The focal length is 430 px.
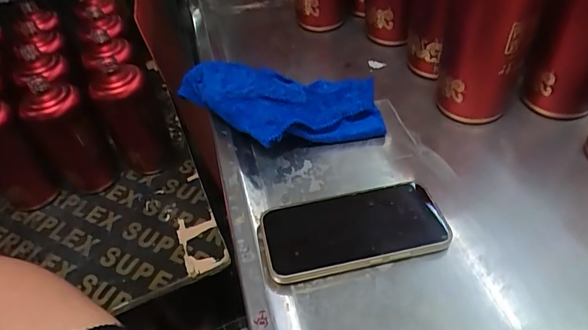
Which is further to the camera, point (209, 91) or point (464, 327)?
point (209, 91)

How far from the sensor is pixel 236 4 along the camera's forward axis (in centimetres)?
66.1

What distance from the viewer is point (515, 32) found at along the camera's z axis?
398mm

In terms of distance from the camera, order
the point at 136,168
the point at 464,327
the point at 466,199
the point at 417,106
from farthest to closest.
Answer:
the point at 136,168, the point at 417,106, the point at 466,199, the point at 464,327

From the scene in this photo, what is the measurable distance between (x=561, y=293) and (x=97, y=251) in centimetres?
53.5

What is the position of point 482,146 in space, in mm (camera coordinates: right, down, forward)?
(206, -21, 465)

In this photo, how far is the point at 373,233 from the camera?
1.199ft

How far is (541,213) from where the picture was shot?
39.7 cm

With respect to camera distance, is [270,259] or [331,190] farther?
[331,190]

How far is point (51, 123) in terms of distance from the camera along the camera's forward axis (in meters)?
0.551

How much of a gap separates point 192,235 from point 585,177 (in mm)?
464

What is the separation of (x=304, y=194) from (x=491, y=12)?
248 mm

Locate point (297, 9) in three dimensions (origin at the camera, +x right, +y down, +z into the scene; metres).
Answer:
(0.006, -0.233, 0.643)

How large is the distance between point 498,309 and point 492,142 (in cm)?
20.5

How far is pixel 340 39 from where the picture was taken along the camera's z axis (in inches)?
26.98

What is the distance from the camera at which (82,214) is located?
0.622m

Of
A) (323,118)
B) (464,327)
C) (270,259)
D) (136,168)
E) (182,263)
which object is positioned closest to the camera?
(464,327)

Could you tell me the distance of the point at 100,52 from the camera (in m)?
0.611

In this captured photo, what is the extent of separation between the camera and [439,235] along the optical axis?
1.181 feet

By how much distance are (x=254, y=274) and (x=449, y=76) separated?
0.297 meters

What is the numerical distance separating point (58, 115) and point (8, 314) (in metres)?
0.351

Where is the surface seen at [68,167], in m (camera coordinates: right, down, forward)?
(-0.313, 0.004, 0.594)
